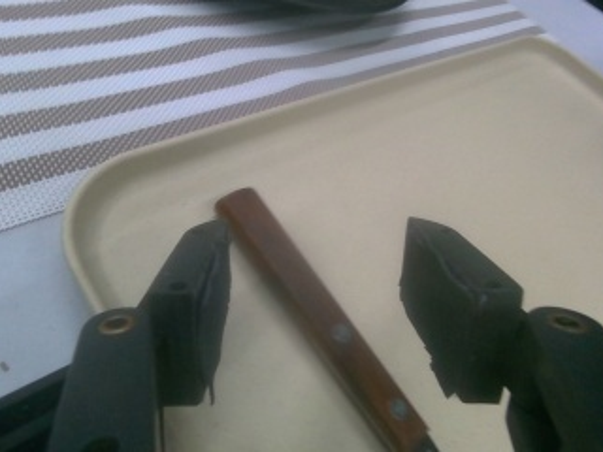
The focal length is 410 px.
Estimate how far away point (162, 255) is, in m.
0.137
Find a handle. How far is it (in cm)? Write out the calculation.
Location: (321, 315)
Opposite edges: (309, 339), (344, 313)
Apparent size = sqrt((344 - 309)^2 + (339 - 313)^2) = 44 px
Physical size ≈ 1.4 cm
Distance = focal length * physical size / apparent size = 410 * 1.4 / 44 = 13.0 cm
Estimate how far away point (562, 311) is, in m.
0.070
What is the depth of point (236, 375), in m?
0.122
